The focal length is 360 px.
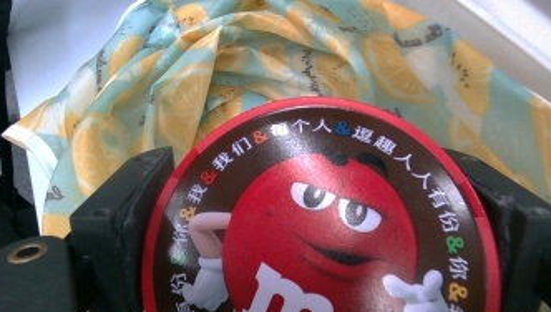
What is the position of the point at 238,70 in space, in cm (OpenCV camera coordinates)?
(-2.3, -5.3, 22.4)

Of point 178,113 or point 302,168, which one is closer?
point 302,168

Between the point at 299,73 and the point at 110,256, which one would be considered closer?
the point at 110,256

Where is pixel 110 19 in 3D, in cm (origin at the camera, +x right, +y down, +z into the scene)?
(-14.2, -11.8, 31.1)

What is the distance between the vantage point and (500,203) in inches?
2.70

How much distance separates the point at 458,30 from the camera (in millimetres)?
200

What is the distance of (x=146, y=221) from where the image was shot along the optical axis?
7.6cm

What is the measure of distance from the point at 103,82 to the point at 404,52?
6.19 inches

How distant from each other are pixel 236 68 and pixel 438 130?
123 millimetres

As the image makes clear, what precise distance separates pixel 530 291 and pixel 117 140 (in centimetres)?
17.3

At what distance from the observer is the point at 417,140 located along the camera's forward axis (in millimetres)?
69

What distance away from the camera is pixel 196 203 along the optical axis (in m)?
0.072

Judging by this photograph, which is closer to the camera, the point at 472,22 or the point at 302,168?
the point at 302,168

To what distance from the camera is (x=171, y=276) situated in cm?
7.0

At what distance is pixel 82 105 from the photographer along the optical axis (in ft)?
0.630

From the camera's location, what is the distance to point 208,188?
0.237 ft

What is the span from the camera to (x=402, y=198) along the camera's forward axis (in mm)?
67

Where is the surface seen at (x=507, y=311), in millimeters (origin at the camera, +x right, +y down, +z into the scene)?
(45, 30, 69)

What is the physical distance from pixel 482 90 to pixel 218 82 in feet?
0.520

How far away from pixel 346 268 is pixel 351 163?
0.77 inches

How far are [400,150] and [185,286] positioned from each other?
0.049m
